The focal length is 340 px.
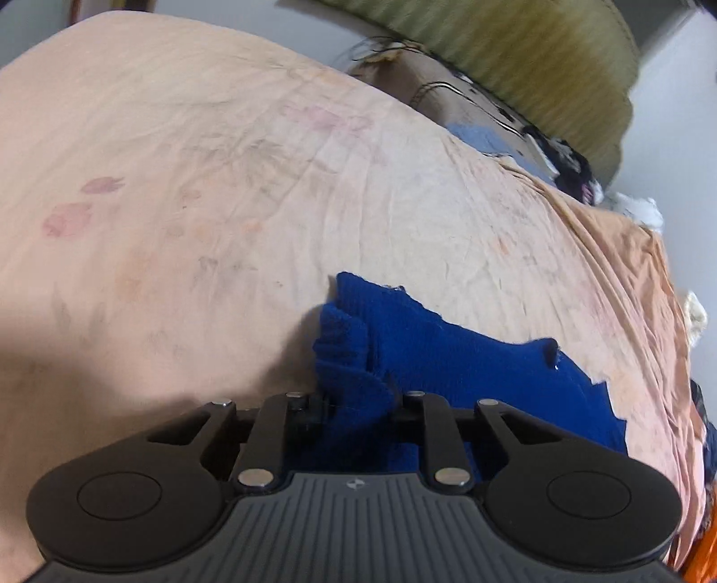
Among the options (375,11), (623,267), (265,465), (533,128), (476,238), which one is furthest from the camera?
(533,128)

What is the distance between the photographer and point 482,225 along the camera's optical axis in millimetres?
337

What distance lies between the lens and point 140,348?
0.406ft

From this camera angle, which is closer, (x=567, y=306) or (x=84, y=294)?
(x=84, y=294)

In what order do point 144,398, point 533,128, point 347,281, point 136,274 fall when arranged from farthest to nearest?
point 533,128 > point 347,281 > point 136,274 > point 144,398

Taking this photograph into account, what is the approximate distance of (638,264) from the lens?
1.886 ft

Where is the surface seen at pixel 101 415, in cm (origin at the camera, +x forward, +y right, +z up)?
(10.1, -10.3, -4.8)

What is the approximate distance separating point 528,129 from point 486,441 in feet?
3.940

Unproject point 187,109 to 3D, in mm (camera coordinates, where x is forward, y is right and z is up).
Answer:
(205, -130, 144)

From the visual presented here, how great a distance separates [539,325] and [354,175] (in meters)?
0.230

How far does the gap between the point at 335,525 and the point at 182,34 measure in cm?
44.4

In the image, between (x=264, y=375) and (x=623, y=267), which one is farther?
(x=623, y=267)

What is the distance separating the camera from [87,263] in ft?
0.407

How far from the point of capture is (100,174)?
0.146 metres

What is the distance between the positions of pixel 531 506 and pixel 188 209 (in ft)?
0.646

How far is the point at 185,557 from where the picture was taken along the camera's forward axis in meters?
0.037

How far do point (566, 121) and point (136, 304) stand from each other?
1801 mm

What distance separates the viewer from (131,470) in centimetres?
5.5

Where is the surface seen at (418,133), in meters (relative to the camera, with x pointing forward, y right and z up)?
(0.378, 0.076, 0.202)

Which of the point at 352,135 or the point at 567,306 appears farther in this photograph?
the point at 567,306

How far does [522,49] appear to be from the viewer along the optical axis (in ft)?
3.033

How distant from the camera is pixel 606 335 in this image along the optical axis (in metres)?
0.406

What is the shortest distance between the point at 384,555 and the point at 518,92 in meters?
1.563
